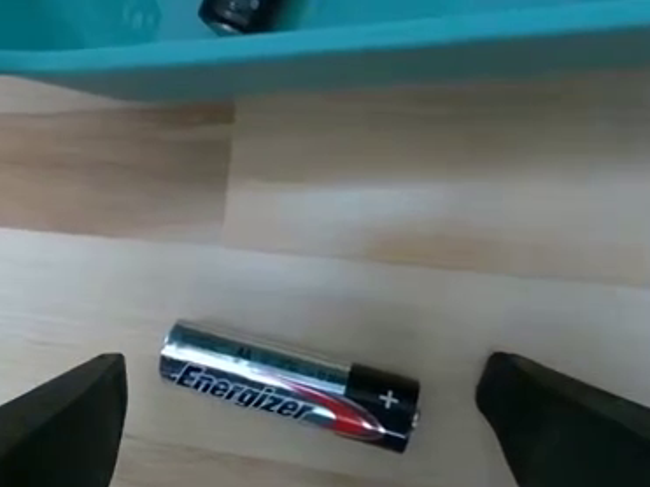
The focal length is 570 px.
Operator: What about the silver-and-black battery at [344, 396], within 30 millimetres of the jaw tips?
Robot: yes
